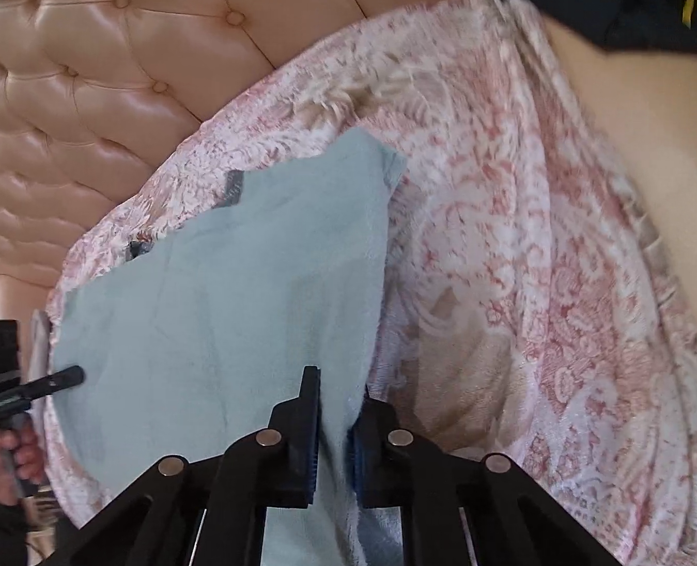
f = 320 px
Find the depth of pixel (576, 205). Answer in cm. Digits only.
12.6
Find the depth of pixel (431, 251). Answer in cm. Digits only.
14.8
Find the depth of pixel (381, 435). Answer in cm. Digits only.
8.3
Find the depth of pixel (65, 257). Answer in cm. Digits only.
56.6
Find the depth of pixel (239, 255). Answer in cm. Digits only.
18.0
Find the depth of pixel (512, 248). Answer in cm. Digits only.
13.0
